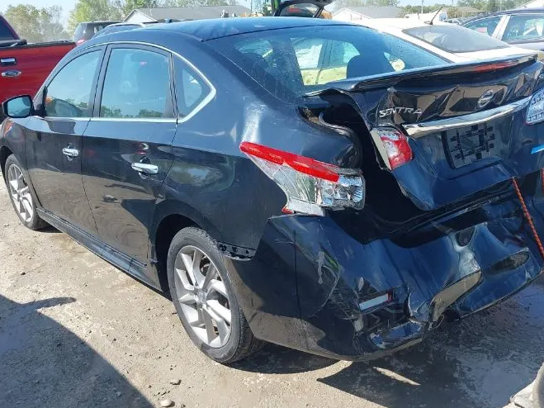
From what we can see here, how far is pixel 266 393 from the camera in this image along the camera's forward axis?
2892 mm

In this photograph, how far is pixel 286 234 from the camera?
243 centimetres

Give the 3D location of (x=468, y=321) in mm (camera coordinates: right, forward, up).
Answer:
(1135, 3298, -680)

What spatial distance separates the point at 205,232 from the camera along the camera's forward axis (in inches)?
114

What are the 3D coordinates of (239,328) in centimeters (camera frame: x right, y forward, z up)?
(-16, 283, -60)

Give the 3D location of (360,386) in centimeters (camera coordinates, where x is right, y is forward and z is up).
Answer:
(44, 286, -91)

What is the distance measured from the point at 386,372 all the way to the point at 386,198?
1.03 meters

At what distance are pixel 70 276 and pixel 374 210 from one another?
289 cm

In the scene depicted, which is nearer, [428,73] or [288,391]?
[428,73]

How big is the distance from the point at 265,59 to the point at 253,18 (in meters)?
0.68

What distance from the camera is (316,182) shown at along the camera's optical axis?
2360 mm

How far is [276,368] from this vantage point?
121 inches

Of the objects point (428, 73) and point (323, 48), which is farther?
point (323, 48)

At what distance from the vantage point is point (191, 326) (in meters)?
3.26

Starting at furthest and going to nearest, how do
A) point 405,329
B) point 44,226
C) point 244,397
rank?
point 44,226 → point 244,397 → point 405,329

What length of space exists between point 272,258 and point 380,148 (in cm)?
66

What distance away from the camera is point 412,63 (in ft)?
11.0

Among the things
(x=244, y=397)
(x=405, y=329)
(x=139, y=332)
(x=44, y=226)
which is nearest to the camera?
(x=405, y=329)

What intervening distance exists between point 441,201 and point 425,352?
1.00 m

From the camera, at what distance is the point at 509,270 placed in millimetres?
2664

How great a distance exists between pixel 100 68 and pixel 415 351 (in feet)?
8.63

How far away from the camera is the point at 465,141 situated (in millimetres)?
2541

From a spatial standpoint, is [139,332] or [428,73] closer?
[428,73]
